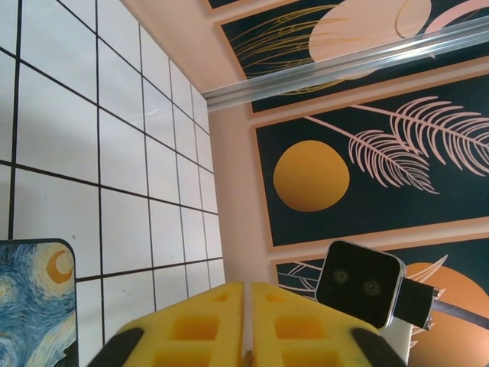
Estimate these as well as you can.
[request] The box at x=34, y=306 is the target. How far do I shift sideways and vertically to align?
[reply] 11.8 centimetres left, then 6.2 centimetres down
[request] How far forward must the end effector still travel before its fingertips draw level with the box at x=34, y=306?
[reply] approximately 5.0 centimetres
